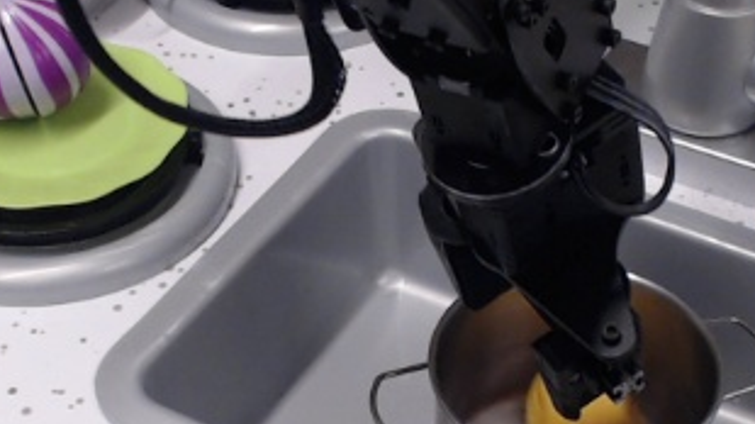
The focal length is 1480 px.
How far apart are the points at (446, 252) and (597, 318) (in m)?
0.07
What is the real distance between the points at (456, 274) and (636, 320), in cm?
7.5
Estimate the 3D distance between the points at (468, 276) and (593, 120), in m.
0.10
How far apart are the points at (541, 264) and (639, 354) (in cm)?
4.2
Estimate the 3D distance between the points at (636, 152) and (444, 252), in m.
0.08
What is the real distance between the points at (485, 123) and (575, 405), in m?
0.11
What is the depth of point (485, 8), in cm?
31.1
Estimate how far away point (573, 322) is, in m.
0.40
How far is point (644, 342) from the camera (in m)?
0.42
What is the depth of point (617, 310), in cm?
40.2
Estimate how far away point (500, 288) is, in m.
0.49
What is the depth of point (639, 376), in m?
0.41
